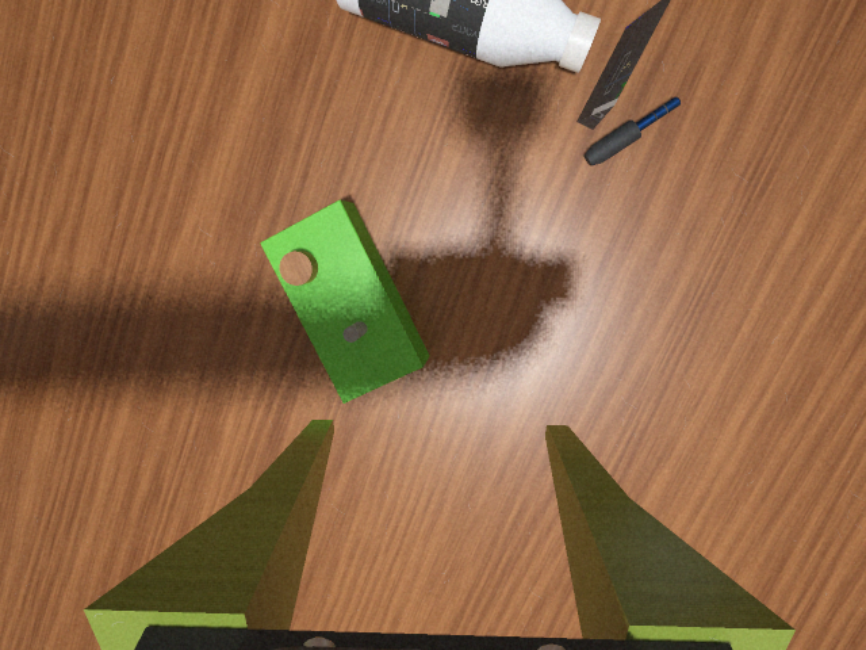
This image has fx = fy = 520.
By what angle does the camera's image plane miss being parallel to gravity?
78°
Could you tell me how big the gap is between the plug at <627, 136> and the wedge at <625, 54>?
0.3 in
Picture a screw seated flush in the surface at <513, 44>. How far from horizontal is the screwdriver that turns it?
37°
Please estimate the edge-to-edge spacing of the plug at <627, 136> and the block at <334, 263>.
6.0 in
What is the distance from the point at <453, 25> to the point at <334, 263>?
6.2 in
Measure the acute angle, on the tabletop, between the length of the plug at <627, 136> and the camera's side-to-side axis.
33°
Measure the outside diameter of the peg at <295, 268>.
0.9 in
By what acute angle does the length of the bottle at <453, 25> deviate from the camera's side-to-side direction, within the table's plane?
21°
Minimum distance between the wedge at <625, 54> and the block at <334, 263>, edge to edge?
6.2 in
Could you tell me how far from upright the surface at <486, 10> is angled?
70°
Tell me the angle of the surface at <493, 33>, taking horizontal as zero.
42°
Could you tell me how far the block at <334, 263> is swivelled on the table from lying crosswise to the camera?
64°
